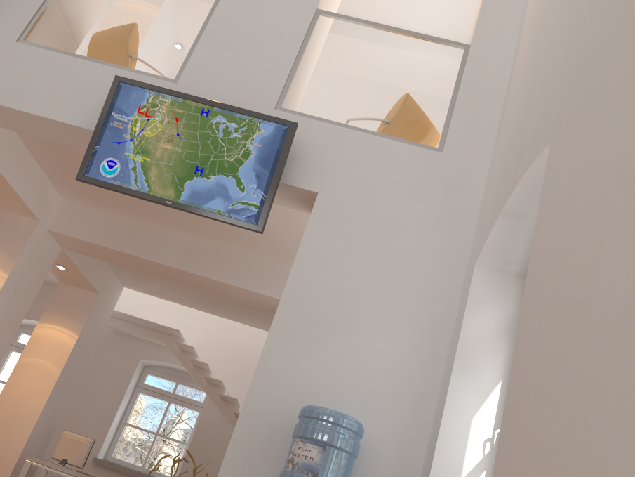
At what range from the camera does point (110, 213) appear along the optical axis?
706cm

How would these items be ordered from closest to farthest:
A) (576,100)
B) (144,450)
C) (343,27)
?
(576,100), (343,27), (144,450)

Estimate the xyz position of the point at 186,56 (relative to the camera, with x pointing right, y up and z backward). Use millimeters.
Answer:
(-1048, 1452, -4960)

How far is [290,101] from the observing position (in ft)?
15.7

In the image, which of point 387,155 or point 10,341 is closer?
point 387,155

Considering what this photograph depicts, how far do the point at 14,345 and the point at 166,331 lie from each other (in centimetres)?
313

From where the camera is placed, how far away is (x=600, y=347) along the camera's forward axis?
1.47 meters

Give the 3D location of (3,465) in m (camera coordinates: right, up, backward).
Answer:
(-3.95, -2.85, -7.76)

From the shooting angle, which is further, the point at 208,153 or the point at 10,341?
the point at 10,341

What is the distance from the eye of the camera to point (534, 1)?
185 inches

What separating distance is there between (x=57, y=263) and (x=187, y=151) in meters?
4.58

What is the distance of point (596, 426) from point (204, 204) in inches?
129

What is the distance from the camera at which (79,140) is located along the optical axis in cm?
482

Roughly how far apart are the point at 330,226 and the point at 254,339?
6580mm

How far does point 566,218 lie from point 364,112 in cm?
286

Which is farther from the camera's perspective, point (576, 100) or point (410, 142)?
point (410, 142)

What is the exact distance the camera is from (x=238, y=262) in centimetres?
684

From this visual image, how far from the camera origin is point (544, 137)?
2.84 meters

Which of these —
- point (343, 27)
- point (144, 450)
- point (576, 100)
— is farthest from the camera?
point (144, 450)

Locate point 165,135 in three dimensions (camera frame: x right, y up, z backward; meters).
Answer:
(-1.08, 0.73, -4.39)

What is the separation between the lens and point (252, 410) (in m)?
3.74

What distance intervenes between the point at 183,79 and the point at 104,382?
6.87 m

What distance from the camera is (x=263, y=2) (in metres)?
5.22
